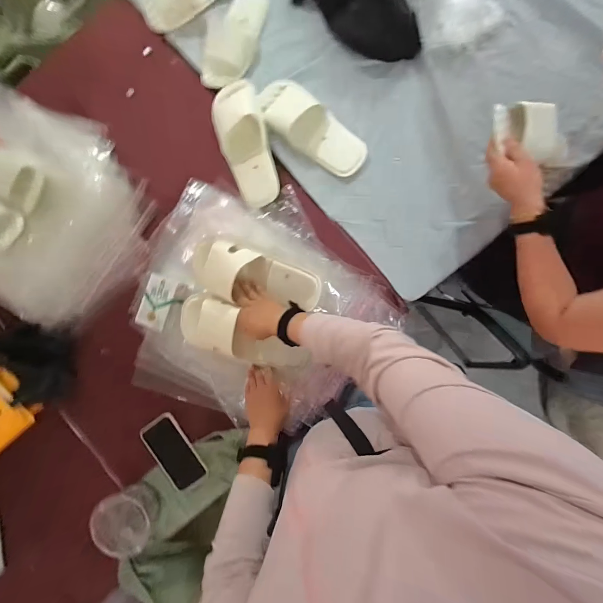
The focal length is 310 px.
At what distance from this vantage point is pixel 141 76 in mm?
718

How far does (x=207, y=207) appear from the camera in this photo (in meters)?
0.643

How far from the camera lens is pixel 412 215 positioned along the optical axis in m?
0.659

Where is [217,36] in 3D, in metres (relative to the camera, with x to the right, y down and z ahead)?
(-0.172, -0.546, 0.639)

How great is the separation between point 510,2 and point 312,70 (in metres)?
0.415

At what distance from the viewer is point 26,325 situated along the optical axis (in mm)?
656

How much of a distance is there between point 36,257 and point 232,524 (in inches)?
25.87

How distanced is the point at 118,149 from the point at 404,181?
0.680 metres

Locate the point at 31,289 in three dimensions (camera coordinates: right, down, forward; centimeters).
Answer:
(-57.0, -2.6, 65.5)

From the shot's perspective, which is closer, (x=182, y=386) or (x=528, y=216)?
(x=528, y=216)

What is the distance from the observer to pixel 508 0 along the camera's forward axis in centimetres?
62.5

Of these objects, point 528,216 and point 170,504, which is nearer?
point 528,216

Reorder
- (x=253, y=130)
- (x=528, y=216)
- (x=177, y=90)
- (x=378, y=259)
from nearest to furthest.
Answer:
(x=528, y=216) → (x=253, y=130) → (x=378, y=259) → (x=177, y=90)

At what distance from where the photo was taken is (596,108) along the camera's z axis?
613 millimetres

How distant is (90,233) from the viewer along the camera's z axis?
0.677 metres

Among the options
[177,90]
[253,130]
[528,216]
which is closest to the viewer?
[528,216]

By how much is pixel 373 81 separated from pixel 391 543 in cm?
77.6

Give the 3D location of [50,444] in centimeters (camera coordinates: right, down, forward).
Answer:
(-54.3, 30.9, 67.3)

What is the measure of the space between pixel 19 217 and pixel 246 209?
480 mm

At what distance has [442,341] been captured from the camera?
1.226 m

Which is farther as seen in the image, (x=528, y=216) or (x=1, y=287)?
(x=1, y=287)

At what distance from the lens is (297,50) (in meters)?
0.664

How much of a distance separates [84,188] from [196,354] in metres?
0.431
